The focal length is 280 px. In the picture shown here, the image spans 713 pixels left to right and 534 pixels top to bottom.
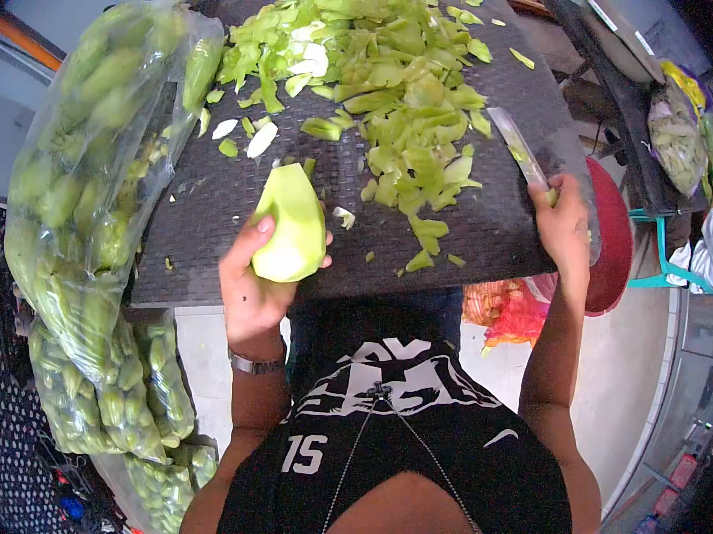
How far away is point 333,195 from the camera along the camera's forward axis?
1.166 ft

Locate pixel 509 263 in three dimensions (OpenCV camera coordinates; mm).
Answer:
(223, -5, 356)

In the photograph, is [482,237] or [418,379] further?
[482,237]

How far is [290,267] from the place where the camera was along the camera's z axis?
0.24 metres

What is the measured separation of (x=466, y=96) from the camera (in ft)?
1.14

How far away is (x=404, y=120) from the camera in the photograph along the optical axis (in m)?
0.34

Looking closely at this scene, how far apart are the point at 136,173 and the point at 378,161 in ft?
1.32

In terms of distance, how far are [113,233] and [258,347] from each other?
0.905ft

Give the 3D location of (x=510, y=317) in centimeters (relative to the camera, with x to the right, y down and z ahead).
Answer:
(44.5, 14.5, 69.3)

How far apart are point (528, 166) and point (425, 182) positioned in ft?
0.57

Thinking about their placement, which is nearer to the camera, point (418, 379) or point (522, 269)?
point (418, 379)

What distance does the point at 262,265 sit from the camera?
23.8cm

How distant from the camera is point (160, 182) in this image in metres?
0.34

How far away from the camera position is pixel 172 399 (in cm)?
87.0

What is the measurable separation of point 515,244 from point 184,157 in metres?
0.52

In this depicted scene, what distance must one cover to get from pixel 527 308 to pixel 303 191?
73.2 centimetres

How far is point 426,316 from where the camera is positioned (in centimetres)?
39.0

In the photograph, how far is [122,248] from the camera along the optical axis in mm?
297

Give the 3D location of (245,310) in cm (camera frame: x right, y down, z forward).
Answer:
(-10.7, 4.3, 24.8)

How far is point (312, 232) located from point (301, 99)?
0.26 meters
